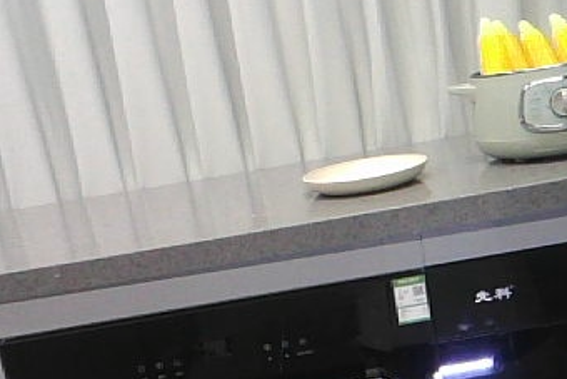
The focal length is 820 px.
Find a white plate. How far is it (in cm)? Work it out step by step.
Pixel: (372, 172)
Edge pixels: (308, 186), (426, 162)
Span in the image = sqrt((426 - 308)**2 + (186 - 162)**2) = 120 px
True span ~ 18.7 cm
Distance from the camera = focal length * true span / span in the image = 820 * 18.7 / 120 = 127.8 cm
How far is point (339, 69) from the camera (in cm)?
176.6
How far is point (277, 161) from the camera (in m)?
1.715
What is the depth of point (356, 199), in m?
1.179
